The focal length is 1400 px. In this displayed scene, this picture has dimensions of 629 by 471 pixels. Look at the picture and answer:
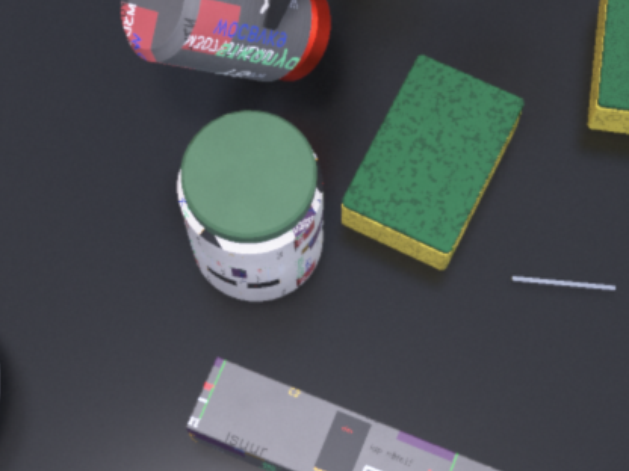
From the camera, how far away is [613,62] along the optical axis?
0.884 metres

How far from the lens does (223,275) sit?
0.833 meters

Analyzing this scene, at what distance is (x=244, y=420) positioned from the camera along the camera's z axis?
31.85 inches

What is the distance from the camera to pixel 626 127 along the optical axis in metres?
0.901

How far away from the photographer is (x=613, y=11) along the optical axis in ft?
2.937

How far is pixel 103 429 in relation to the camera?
33.45 inches

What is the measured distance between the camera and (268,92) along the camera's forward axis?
3.025 ft

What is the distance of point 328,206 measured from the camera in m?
0.896

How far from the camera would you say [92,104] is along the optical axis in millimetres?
920
